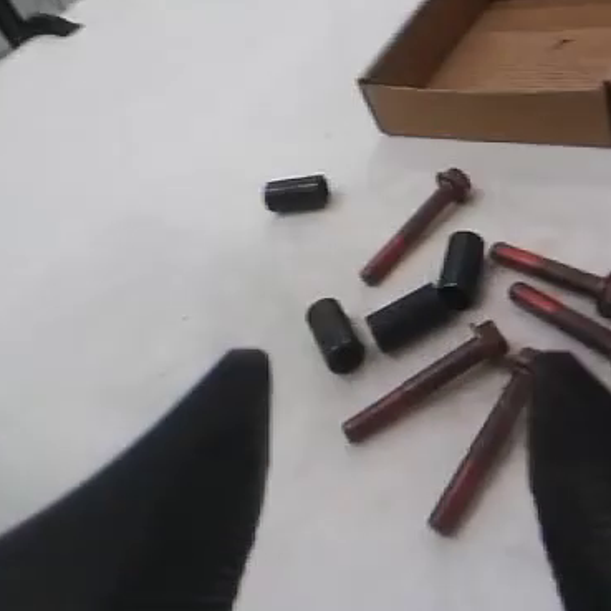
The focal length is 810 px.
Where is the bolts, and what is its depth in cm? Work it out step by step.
Position in the image: (426, 381)
Edge pixels: (343, 429), (500, 334)
Apparent size = √((500 - 343)² + (429 - 334)²) = 184 px
True size ≈ 7.4 cm
Distance from the camera = focal length × true size / apparent size = 810 × 7.4 / 184 = 32.6 cm
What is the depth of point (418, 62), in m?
0.51
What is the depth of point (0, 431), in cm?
40.0
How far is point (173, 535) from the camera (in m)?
0.07
